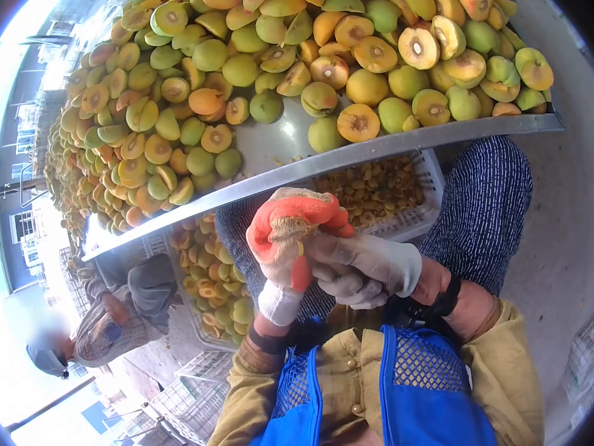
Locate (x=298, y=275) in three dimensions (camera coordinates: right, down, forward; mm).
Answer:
(2, 58, 249)

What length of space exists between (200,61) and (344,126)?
0.241 m

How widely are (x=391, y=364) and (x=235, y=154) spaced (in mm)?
387

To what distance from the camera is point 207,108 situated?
0.331m

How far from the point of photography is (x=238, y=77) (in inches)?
11.91

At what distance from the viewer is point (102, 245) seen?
69.3 centimetres

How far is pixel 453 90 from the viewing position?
21.3 cm

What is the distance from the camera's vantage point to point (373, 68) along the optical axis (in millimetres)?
244

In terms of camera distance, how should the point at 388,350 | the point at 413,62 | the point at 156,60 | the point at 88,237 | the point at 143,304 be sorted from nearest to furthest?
the point at 388,350 → the point at 413,62 → the point at 156,60 → the point at 143,304 → the point at 88,237

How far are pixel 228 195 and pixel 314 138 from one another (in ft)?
0.530

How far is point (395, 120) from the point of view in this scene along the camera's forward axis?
10.35 inches

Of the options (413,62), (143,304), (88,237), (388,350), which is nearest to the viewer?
(388,350)

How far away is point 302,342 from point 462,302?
24.3 centimetres

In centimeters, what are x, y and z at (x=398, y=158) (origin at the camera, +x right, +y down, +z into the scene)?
(29.4, -18.7, 59.4)

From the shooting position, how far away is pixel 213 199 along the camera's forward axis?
373mm

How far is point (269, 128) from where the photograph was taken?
0.479 m

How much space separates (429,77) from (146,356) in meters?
2.601

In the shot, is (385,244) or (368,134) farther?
(368,134)

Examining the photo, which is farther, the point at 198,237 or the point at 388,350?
the point at 198,237

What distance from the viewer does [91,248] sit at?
79.8 cm

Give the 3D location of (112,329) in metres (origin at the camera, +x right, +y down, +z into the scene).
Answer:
(-0.665, 0.376, 0.548)

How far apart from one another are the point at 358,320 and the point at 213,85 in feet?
1.544

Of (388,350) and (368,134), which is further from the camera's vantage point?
(368,134)
